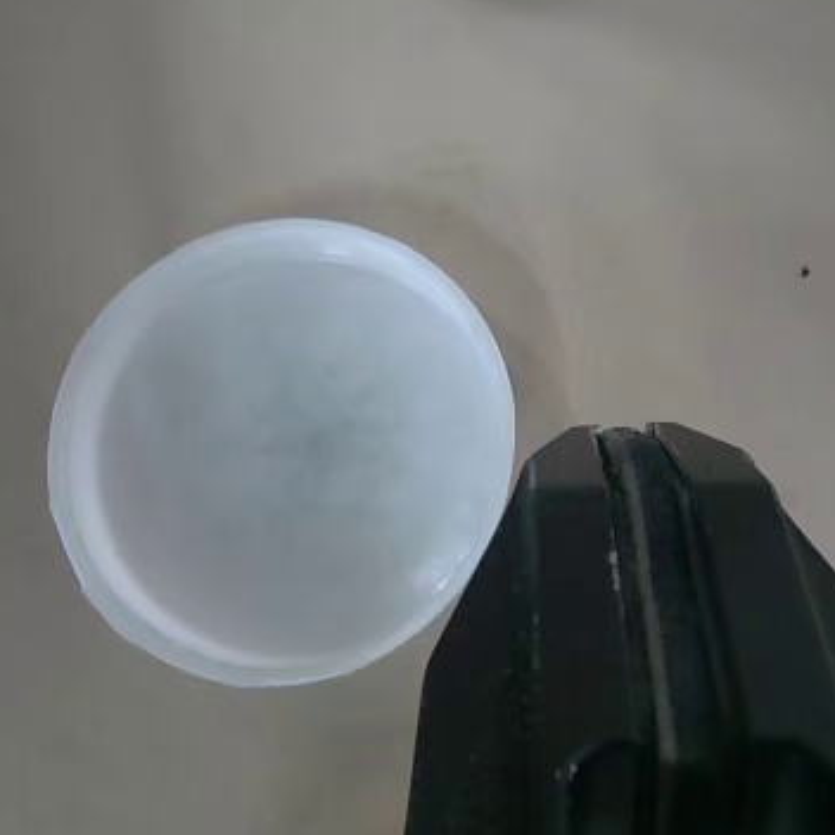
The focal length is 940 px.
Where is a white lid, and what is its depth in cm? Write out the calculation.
Location: (285, 418)
Edge pixels: (281, 221), (281, 684)
Span in the image = 684 - 221 = 463 px
True span ≈ 6.9 cm
Depth = focal length × true span / span in the image = 940 × 6.9 / 463 = 14.0 cm
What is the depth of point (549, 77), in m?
0.157
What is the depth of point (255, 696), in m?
0.134
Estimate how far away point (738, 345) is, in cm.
14.9
